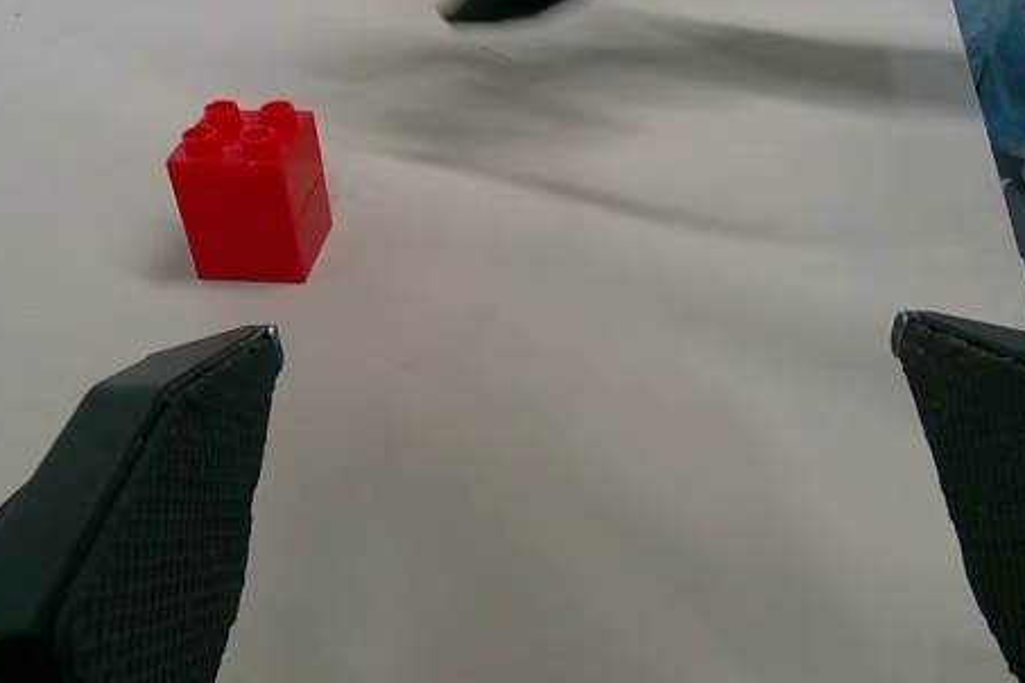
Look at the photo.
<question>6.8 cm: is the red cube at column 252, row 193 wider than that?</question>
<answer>Nope.</answer>
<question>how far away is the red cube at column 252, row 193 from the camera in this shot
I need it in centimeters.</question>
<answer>22</answer>
